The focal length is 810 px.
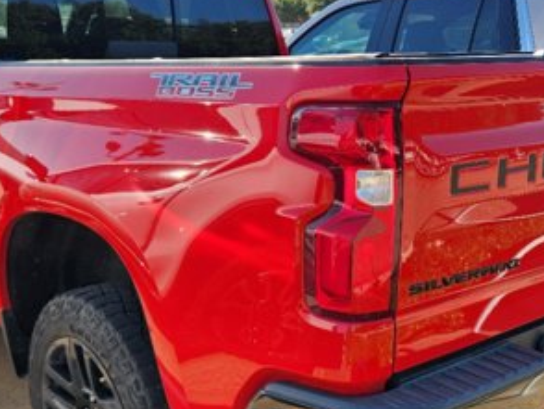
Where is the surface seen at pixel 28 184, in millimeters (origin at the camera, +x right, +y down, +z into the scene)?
(-776, -63, 2600)

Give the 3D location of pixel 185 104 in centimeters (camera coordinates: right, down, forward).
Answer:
(-21, -25, 205)

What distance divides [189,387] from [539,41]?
4008 mm

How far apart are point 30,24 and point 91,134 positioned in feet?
4.49

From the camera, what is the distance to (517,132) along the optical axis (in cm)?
202

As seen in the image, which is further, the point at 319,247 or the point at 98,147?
the point at 98,147

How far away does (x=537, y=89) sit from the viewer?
2052mm

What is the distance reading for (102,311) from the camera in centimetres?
242

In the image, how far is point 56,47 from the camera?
359 cm

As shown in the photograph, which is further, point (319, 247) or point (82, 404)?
point (82, 404)

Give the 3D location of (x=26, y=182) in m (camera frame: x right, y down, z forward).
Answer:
(-0.78, -0.07, 2.61)

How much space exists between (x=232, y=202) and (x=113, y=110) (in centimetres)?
57

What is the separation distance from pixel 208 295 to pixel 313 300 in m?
0.33

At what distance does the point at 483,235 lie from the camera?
6.50 feet

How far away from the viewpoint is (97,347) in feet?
7.94

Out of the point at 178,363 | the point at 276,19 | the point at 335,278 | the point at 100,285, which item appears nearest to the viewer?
the point at 335,278

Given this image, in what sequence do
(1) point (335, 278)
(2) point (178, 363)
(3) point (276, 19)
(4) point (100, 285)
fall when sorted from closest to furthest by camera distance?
(1) point (335, 278), (2) point (178, 363), (4) point (100, 285), (3) point (276, 19)

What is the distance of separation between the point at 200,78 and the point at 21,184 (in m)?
0.91

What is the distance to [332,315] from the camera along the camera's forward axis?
1.77 meters

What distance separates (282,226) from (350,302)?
227 millimetres

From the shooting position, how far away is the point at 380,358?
5.94 feet

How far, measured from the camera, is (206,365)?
2.05 meters

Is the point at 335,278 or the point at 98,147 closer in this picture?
the point at 335,278
